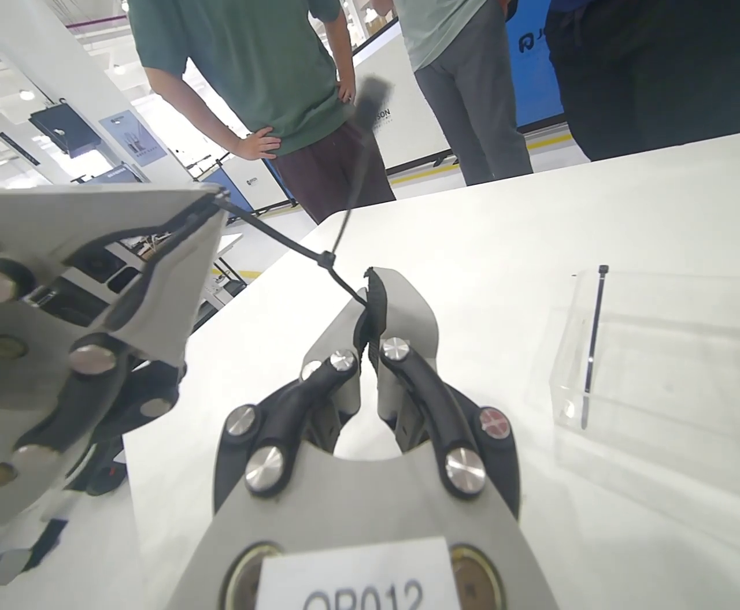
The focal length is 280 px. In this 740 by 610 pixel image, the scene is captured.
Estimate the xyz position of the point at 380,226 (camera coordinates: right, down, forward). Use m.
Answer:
(0.012, -0.116, 0.474)

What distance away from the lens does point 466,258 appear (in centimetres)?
30.6

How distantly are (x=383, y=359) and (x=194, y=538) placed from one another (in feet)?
0.839

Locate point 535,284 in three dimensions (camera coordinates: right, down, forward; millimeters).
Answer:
(144, -7, 238)

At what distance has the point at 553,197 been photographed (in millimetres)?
314

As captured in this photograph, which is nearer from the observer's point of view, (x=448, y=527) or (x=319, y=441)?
(x=448, y=527)

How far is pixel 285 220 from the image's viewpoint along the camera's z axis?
3.276 metres

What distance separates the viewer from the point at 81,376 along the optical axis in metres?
0.061

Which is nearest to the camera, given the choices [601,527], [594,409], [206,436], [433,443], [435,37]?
[433,443]

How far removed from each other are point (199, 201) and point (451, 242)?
313 mm

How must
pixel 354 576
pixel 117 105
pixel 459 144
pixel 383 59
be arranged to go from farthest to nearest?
pixel 117 105
pixel 383 59
pixel 459 144
pixel 354 576

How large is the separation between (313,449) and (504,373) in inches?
6.83

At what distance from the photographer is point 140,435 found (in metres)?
0.331

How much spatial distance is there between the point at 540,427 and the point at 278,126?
34.19 inches

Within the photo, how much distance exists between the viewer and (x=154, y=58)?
581mm

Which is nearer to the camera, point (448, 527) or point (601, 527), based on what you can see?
point (448, 527)

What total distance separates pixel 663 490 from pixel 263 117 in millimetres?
934

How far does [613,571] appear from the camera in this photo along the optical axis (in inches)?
4.31

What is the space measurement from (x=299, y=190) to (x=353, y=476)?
91.3 centimetres

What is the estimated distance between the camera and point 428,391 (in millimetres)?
73

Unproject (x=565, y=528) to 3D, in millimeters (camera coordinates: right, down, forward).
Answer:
(92, 115, 125)

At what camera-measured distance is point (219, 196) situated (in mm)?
69

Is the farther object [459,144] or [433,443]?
[459,144]
